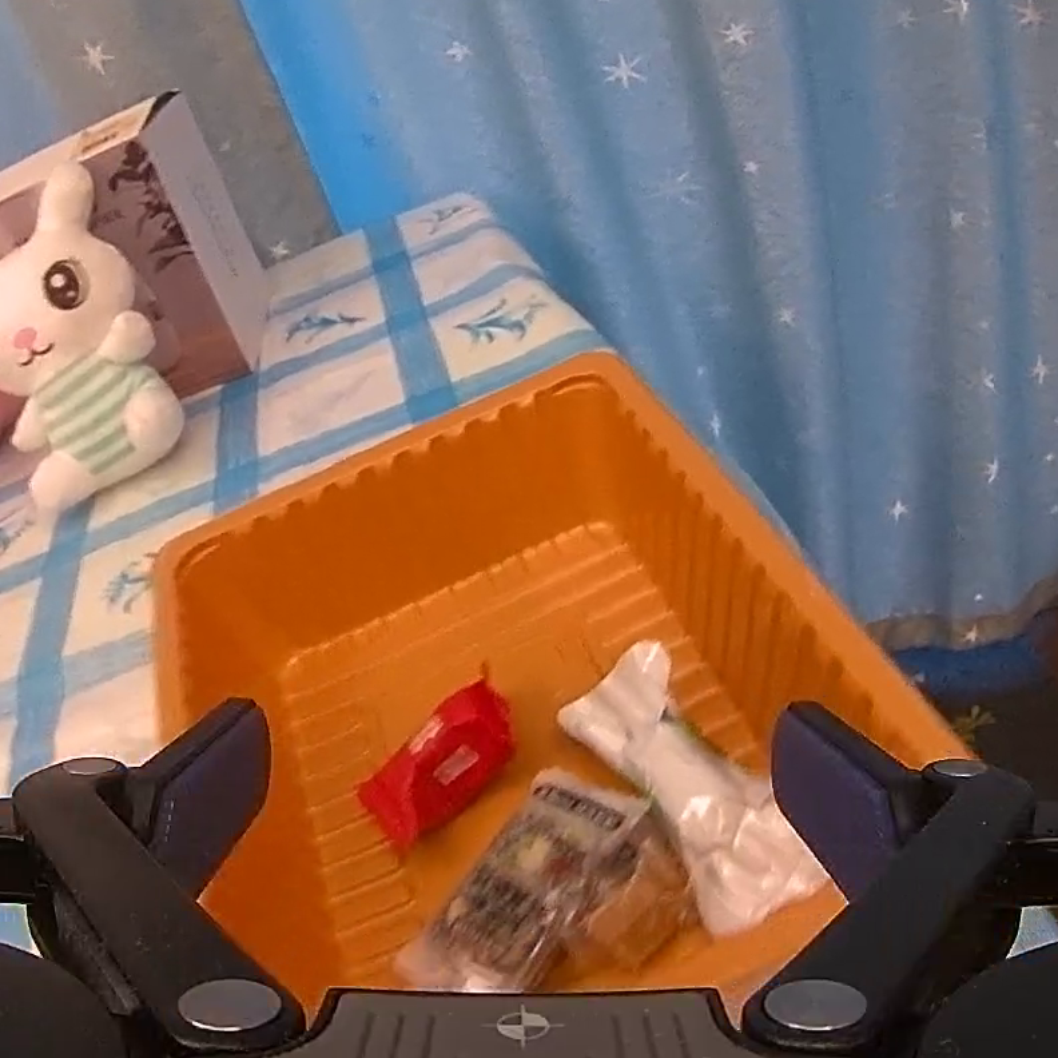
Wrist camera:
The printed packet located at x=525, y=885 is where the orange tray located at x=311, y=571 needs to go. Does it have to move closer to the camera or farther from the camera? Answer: Closer
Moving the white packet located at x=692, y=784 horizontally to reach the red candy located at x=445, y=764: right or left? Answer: Left
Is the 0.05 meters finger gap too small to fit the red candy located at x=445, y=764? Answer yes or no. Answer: No
